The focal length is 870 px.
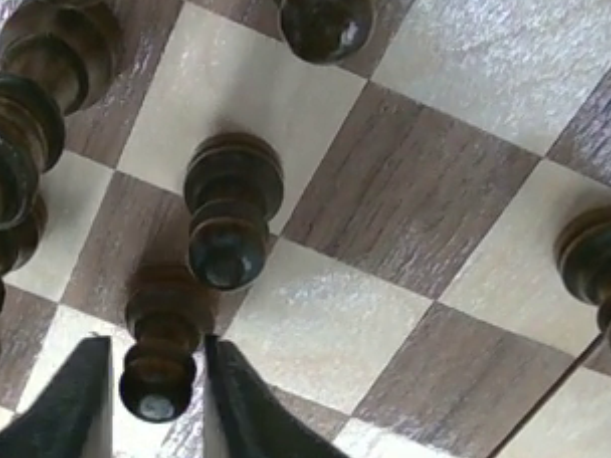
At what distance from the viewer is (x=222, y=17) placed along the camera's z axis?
0.13m

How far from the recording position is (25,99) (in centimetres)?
9.8

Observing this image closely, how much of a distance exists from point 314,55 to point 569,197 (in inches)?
2.33

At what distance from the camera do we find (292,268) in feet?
0.49

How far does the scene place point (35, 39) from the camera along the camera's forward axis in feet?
0.37

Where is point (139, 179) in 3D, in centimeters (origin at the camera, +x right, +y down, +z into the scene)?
(-2.8, -0.8, 14.1)

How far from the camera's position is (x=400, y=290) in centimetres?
15.3

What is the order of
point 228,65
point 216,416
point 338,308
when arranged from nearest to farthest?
point 216,416, point 228,65, point 338,308

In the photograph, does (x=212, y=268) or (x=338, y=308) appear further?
(x=338, y=308)

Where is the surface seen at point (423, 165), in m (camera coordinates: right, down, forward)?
(0.018, -0.010, 0.141)

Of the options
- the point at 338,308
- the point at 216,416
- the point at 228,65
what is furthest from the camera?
the point at 338,308

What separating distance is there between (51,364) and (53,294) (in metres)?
0.02

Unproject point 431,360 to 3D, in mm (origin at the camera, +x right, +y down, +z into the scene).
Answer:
(22, 24, 161)

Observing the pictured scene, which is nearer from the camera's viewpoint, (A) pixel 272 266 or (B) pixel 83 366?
(B) pixel 83 366

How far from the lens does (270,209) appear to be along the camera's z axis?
0.440 feet

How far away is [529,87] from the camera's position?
5.28 inches

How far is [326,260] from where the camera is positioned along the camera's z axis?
0.492 ft

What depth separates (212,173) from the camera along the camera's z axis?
131 mm

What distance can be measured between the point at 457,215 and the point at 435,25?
3.2 centimetres

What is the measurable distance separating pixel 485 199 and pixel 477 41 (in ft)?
0.09

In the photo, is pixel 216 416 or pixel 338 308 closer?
pixel 216 416

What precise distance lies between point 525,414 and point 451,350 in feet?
0.07

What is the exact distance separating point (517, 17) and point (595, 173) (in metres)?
0.03
